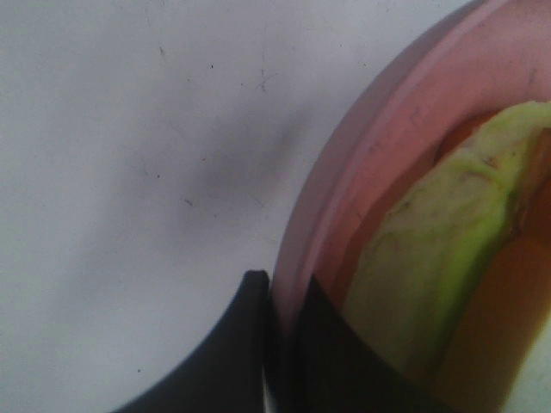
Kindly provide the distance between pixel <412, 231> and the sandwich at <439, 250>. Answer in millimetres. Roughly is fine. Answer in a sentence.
Taking depth into account, pixel <412, 231> and the sandwich at <439, 250> are 8 millimetres apart.

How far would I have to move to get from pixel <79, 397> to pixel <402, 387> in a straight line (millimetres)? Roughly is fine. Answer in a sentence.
The 3D distance between pixel <79, 397> and pixel <402, 387> comes to 220 millimetres.

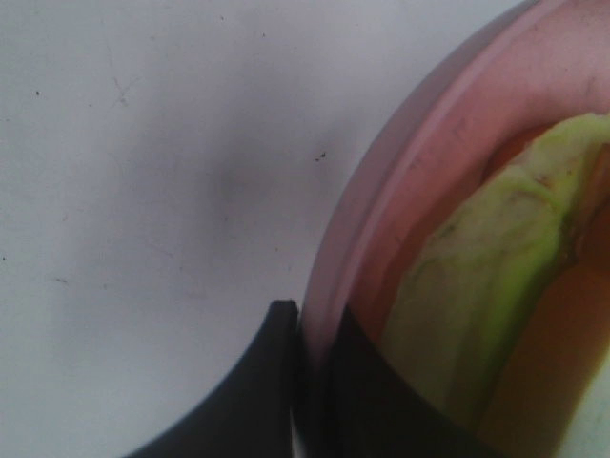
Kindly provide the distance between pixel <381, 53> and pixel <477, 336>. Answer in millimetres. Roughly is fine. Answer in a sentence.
Taking depth into account, pixel <381, 53> and pixel <477, 336> are 196 millimetres apart.

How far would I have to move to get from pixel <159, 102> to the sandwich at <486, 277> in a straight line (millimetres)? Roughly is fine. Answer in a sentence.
The 3D distance between pixel <159, 102> and the sandwich at <486, 277> comes to 164 millimetres.

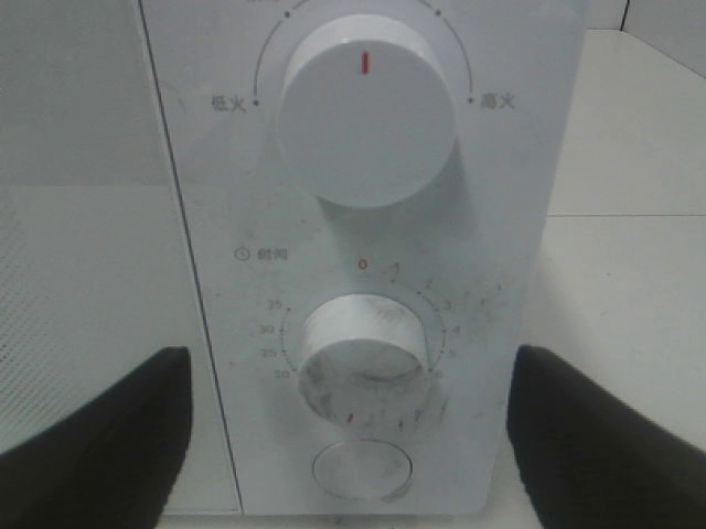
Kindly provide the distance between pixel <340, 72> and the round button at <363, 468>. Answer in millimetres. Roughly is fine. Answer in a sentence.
Taking depth into account, pixel <340, 72> and the round button at <363, 468> are 150 millimetres apart.

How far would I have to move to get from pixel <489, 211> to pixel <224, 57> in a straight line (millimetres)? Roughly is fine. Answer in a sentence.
The 3D distance between pixel <489, 211> and pixel <224, 57> comes to 74 millimetres.

